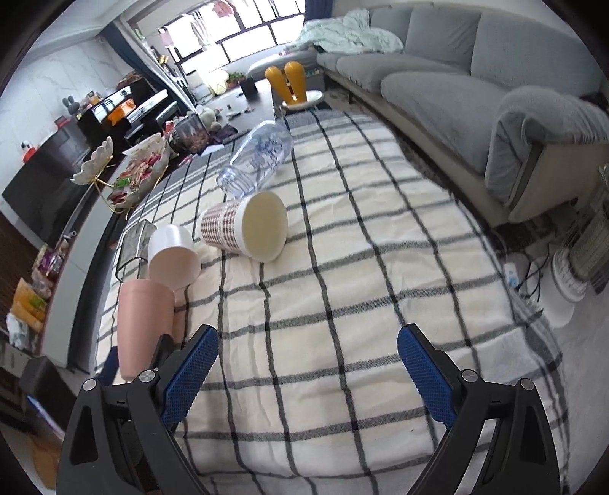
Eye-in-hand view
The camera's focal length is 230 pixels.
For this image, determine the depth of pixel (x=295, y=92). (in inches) 41.5
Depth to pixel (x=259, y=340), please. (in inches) 8.1
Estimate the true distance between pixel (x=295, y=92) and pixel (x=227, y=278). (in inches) 49.0
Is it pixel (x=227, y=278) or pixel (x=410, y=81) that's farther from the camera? pixel (x=410, y=81)
